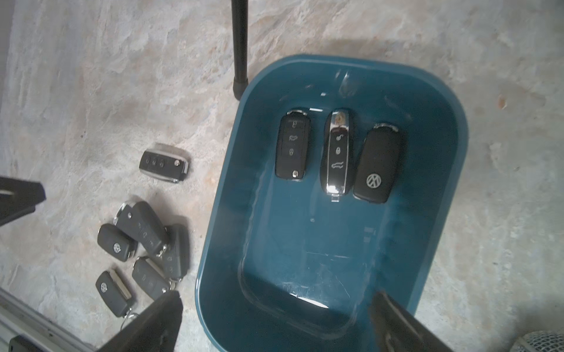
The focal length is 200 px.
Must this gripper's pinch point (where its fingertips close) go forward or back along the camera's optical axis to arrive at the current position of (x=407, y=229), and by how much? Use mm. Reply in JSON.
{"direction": "forward", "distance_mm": 67}

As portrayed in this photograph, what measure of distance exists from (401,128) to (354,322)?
0.18m

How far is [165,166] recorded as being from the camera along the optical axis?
263 millimetres

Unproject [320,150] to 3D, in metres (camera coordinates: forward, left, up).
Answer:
(0.213, -0.049, 0.034)

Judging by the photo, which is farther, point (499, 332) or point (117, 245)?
point (117, 245)

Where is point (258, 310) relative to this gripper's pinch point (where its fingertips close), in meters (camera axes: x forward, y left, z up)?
(0.127, 0.019, -0.082)

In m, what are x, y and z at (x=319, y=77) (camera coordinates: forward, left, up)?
(0.173, -0.040, 0.088)

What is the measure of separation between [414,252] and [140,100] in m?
0.38

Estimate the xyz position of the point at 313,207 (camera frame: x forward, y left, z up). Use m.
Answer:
(0.216, -0.042, -0.024)

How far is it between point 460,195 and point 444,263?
0.201 ft

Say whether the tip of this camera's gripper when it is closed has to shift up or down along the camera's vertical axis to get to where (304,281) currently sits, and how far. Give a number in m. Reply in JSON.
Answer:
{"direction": "down", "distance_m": 0.050}

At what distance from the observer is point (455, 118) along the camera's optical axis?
0.13 metres

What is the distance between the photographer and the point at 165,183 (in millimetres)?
286

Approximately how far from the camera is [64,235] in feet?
1.14

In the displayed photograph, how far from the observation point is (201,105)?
269 millimetres

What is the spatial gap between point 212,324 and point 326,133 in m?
0.20

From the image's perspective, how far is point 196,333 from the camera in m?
0.27

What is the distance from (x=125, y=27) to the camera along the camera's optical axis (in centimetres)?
31.2

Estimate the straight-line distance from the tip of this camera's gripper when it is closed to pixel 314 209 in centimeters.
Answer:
13.0

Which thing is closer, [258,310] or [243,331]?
[243,331]

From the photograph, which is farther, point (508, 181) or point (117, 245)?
point (117, 245)

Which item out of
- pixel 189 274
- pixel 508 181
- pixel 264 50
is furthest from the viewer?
pixel 189 274

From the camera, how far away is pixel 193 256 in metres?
0.27

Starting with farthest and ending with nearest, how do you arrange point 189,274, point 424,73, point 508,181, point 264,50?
1. point 189,274
2. point 264,50
3. point 508,181
4. point 424,73

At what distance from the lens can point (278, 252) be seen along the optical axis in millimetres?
226

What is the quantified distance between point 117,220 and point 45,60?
341mm

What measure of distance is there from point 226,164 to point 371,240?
0.517ft
